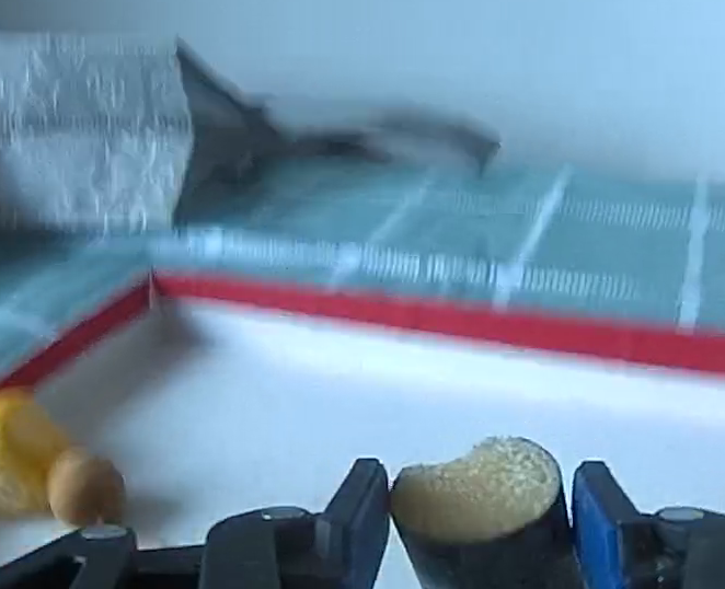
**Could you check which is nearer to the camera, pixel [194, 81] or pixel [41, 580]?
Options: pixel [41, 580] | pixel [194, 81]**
pixel [41, 580]

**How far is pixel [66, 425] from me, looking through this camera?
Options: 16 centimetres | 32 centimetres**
32 centimetres

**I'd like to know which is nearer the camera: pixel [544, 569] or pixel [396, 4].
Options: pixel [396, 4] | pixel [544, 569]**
pixel [544, 569]

